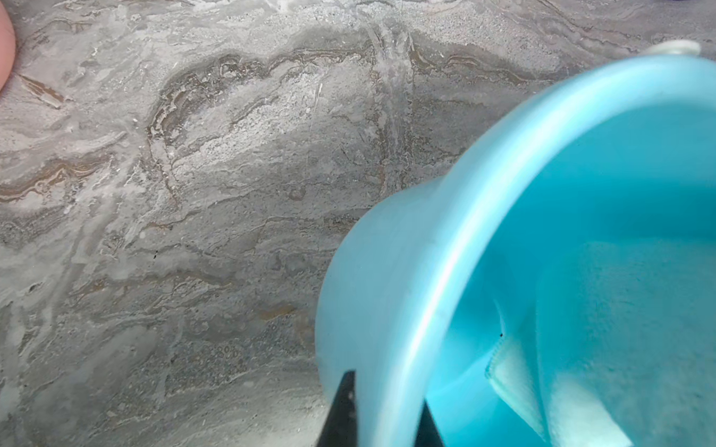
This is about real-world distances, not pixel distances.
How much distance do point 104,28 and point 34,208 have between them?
14.3 centimetres

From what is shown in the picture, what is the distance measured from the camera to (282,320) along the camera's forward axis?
26.5cm

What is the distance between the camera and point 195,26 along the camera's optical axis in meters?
0.30

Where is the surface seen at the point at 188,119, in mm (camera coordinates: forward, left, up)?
(291, 134, 79)

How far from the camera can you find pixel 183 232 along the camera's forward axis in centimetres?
27.6

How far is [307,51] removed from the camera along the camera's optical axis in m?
0.31

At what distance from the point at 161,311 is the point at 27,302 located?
3.70 inches

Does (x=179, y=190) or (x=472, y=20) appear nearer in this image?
(x=179, y=190)

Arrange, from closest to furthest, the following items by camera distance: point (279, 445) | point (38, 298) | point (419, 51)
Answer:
point (279, 445), point (38, 298), point (419, 51)

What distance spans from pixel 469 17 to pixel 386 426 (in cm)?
35.4

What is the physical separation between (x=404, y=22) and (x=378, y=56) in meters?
0.04

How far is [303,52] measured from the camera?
306 millimetres

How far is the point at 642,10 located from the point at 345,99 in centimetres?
33.4

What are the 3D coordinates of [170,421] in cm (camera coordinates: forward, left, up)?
(25.2, 12.0, -11.9)

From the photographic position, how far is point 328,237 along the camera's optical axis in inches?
10.92

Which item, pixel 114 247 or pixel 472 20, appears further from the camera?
pixel 472 20

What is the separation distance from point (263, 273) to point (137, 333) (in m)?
0.09

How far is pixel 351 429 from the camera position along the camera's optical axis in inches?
2.94

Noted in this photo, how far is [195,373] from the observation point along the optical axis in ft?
0.84

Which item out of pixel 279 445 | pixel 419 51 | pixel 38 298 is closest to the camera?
pixel 279 445

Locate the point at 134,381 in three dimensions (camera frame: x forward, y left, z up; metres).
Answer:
(0.258, 0.146, -0.097)

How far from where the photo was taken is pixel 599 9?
338mm

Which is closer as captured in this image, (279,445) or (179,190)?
(279,445)
